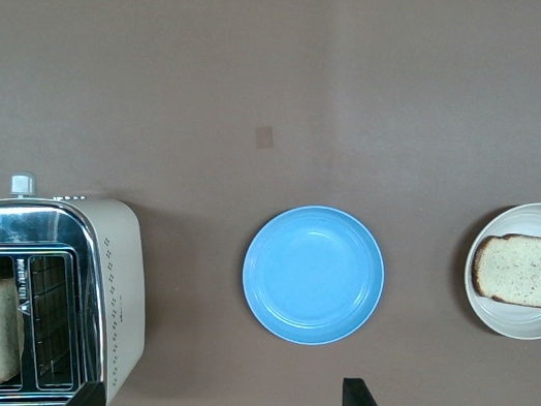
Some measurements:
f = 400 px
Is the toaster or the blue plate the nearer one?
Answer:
The toaster, I think.
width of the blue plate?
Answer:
I'd estimate 19.8 centimetres.
